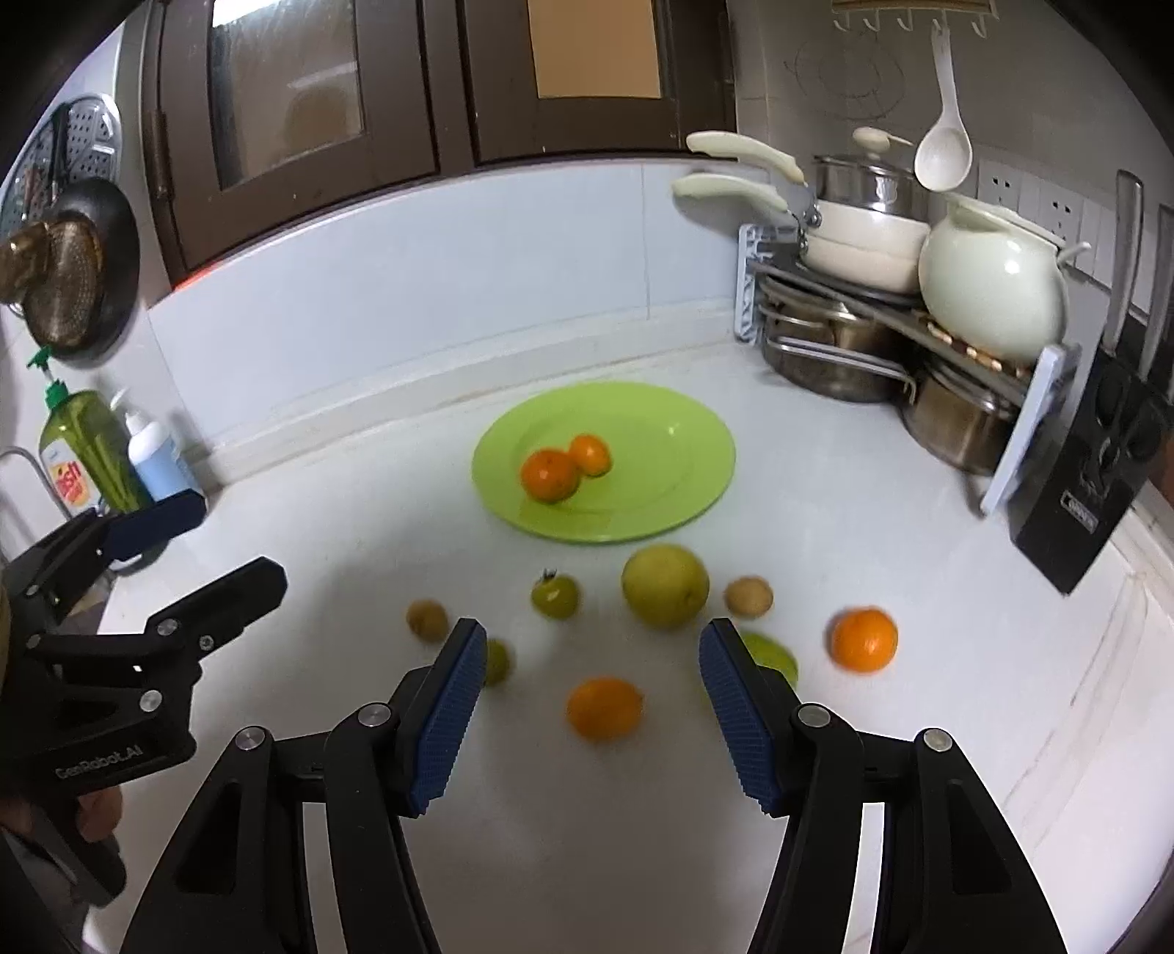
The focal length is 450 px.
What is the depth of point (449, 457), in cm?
42.1
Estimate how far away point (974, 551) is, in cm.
27.7
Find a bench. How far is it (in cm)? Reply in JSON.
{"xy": [918, 587], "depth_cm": 26.3}
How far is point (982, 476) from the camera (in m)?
0.342
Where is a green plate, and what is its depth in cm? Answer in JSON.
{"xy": [683, 506], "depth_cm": 32.4}
